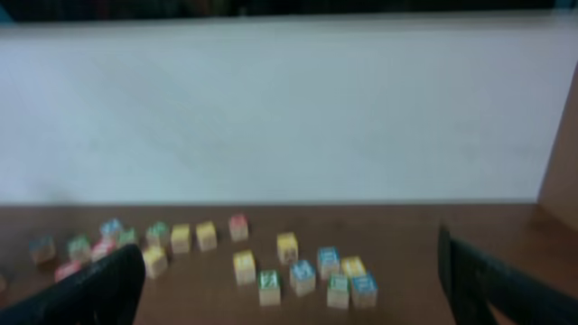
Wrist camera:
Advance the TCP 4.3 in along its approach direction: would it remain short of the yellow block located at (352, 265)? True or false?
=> true
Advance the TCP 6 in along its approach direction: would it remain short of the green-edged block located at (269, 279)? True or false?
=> true
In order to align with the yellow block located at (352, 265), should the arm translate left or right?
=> right
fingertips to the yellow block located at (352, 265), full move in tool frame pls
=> right by 101 mm, then down by 262 mm, then forward by 272 mm
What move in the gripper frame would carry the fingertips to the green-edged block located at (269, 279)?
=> left by 26 mm, then down by 263 mm, then forward by 245 mm
